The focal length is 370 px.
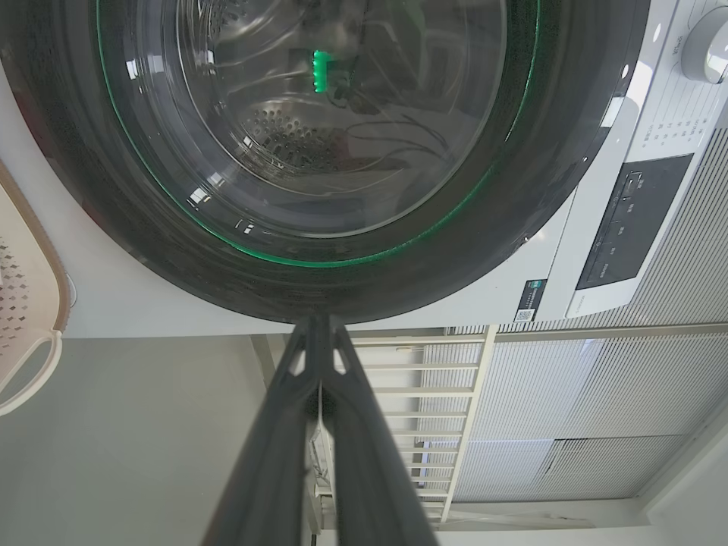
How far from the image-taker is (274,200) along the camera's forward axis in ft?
1.282

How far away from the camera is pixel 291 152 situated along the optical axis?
15.04 inches

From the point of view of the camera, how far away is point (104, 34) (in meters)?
0.258

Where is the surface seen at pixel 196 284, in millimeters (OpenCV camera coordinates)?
(-175, 12, 368)

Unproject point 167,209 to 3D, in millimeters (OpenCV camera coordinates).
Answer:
(-192, -62, 339)

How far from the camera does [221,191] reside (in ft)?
1.214

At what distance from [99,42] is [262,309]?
278 millimetres

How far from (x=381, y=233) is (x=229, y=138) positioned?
187 millimetres

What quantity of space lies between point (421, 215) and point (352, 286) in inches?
4.01

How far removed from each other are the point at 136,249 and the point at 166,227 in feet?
0.116

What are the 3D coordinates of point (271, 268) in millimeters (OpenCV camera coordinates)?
(-100, -4, 390)

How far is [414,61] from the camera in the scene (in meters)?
0.334

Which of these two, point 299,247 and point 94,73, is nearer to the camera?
point 94,73

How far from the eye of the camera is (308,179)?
0.393m

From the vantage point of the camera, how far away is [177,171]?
34.0 centimetres

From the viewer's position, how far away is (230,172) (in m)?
0.373

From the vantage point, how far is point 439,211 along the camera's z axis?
14.99 inches

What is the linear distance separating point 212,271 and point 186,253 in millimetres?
31

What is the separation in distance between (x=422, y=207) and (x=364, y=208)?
2.37 inches
